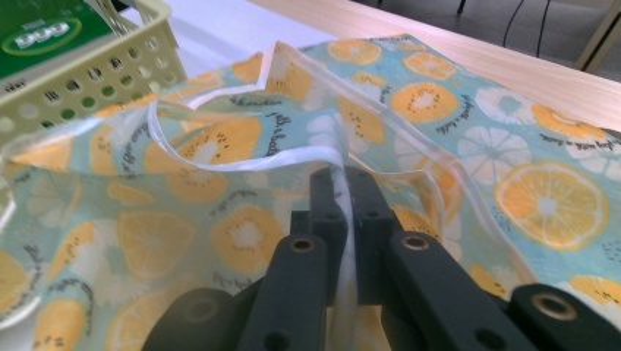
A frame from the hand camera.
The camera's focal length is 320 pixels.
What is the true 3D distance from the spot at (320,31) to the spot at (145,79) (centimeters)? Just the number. 19.1
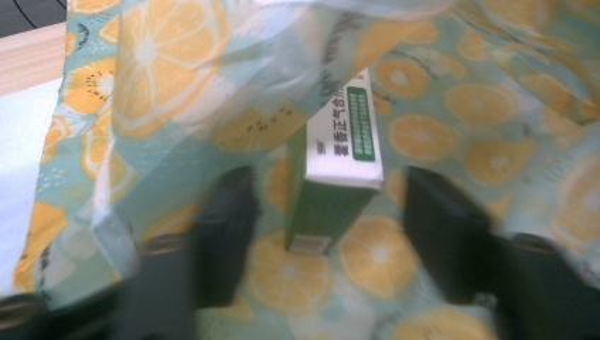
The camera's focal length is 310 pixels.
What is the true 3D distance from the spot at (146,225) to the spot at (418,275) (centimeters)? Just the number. 15.0
